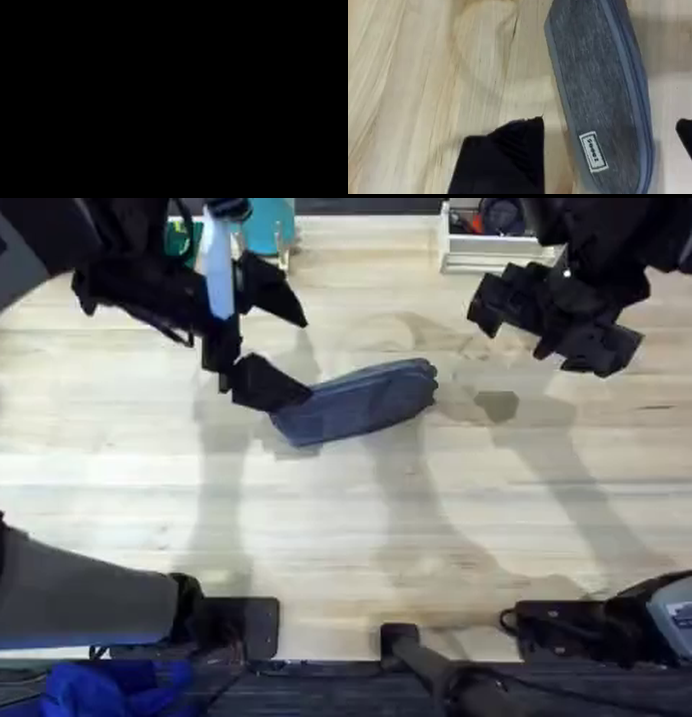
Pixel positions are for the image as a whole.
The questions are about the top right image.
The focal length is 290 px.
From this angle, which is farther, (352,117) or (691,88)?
(352,117)

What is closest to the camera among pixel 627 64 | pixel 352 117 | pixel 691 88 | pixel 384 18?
pixel 627 64

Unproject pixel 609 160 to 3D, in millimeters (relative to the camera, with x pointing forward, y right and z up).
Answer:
(253, 80, -57)

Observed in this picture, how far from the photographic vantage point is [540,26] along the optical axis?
0.352m

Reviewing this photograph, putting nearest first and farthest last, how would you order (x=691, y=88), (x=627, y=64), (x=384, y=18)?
(x=627, y=64), (x=691, y=88), (x=384, y=18)

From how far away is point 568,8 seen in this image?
0.962 feet

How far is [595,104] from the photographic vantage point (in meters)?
0.261

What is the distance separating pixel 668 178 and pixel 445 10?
0.323 metres

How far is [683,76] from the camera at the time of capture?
325 millimetres

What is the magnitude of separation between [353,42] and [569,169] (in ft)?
0.964

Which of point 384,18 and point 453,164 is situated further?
point 384,18

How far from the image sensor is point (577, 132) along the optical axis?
11.26 inches

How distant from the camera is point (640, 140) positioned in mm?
222

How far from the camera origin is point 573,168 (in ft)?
1.028

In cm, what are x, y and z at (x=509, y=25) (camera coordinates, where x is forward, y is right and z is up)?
(35.6, -1.1, 8.6)

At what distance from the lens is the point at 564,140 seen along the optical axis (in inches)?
12.62

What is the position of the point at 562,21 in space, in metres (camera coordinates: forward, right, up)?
(0.301, 0.045, 0.078)

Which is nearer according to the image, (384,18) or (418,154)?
(418,154)

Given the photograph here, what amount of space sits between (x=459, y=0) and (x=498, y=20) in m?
0.055

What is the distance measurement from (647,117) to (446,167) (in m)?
0.216

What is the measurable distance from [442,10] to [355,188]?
22.4 cm

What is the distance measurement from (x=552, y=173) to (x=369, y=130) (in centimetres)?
20.9

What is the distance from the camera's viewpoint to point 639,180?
0.229 m
